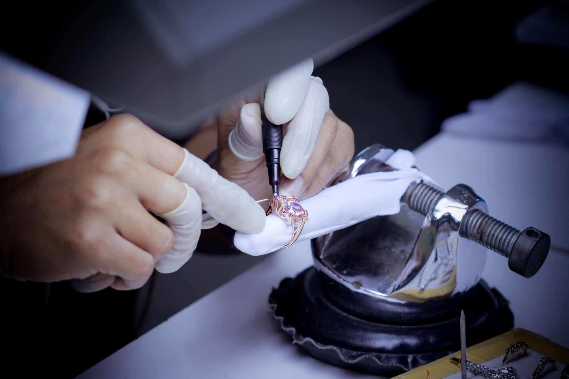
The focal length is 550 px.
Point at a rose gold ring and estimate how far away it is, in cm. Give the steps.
Location: (289, 214)
Endpoints: (277, 196), (300, 234)
Span in the image = sqrt((300 - 277)^2 + (234 - 196)^2) = 44 px
True span ≈ 2.5 cm
Depth = focal length * true span / span in the image = 550 * 2.5 / 44 = 31.2 cm
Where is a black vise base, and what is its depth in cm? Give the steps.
Location: (379, 337)
Endpoints: (275, 318), (511, 328)
Span in the image = sqrt((511 - 275)^2 + (328 - 318)^2) = 236 px
True span ≈ 14.7 cm
Depth = focal length * true span / span in the image = 550 * 14.7 / 236 = 34.3 cm
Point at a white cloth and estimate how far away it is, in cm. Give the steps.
Location: (340, 206)
Endpoints: (238, 248), (419, 172)
Span in the image = sqrt((419 - 238)^2 + (248 - 172)^2) = 196 px
True span ≈ 12.0 cm
Depth = focal length * true span / span in the image = 550 * 12.0 / 196 = 33.7 cm
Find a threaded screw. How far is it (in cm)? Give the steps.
Location: (490, 233)
Endpoints: (407, 192), (544, 260)
Span in the image = sqrt((544 - 407)^2 + (260 - 192)^2) = 153 px
True span ≈ 9.0 cm
Depth = focal length * true span / span in the image = 550 * 9.0 / 153 = 32.4 cm
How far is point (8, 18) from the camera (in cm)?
19.8
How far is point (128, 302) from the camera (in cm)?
40.3
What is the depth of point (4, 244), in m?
0.26
